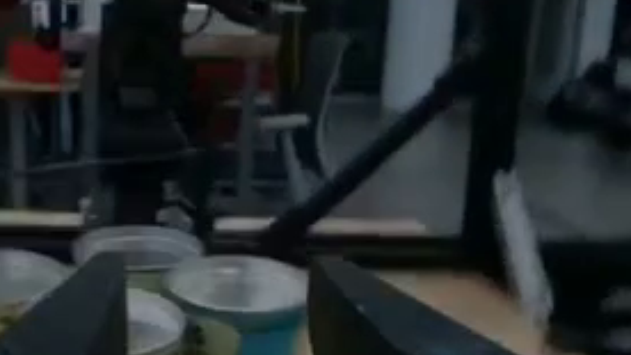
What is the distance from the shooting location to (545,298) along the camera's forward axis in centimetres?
74.1

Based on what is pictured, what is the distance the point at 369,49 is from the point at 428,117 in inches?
163.30

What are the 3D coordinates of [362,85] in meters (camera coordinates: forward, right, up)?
(4.923, 0.280, 0.591)

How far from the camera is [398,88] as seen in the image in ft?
16.43

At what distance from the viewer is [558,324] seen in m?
0.71

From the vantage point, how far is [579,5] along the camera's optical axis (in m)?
4.95

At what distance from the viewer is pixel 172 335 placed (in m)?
0.30

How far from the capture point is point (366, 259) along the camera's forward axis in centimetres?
82.0

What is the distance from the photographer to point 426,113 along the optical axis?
78.3cm

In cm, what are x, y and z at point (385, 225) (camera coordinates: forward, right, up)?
(94.7, 8.1, -5.9)

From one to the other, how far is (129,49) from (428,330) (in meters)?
0.59

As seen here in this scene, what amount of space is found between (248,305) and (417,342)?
0.25 metres

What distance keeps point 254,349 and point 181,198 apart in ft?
1.36

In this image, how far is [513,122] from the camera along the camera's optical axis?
0.78 meters

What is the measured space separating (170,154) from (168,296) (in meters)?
0.38

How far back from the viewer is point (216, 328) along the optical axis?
0.32 m

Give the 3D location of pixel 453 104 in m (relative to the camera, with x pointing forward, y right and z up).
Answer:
(0.830, 0.142, 0.078)
